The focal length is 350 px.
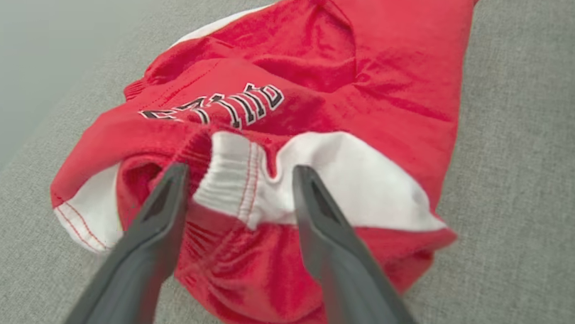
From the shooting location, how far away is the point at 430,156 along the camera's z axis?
16.7cm

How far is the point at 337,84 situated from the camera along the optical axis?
0.682 feet

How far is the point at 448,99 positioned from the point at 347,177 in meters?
0.096

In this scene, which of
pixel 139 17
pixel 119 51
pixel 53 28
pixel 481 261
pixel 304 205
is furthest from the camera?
pixel 53 28

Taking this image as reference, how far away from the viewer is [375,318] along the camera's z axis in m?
0.065

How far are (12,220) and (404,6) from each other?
0.309m

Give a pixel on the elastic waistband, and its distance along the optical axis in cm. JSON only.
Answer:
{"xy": [231, 179], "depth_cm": 10.5}

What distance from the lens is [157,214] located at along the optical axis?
80 mm

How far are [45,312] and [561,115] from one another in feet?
0.978

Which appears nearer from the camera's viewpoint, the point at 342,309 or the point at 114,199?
the point at 342,309

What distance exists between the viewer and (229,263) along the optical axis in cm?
11.1

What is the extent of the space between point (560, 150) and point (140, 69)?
293mm

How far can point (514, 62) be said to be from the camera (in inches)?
8.39

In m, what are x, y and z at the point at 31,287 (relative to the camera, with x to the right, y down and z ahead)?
(-0.159, 0.079, 0.192)

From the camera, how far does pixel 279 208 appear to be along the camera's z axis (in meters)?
0.111

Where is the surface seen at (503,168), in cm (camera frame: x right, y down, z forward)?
(10.2, 0.3, 18.1)

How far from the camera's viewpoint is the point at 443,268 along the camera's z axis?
16.1 centimetres

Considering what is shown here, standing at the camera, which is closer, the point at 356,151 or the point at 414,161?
the point at 356,151
